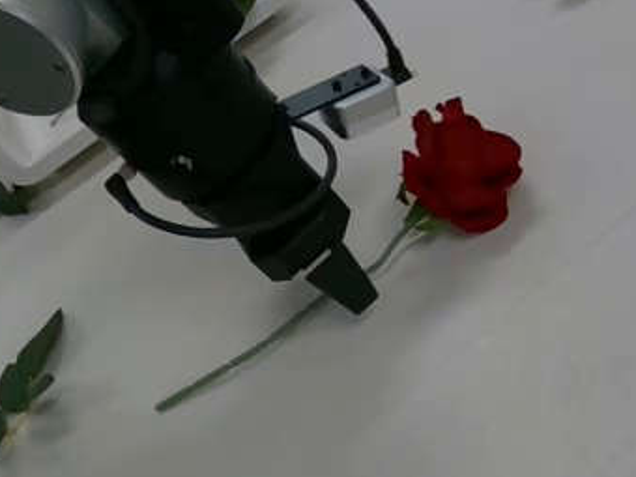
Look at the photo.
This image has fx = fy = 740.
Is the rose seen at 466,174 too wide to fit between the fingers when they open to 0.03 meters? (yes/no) Yes
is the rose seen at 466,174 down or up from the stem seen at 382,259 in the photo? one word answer up
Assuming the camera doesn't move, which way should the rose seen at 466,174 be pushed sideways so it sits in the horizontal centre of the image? left
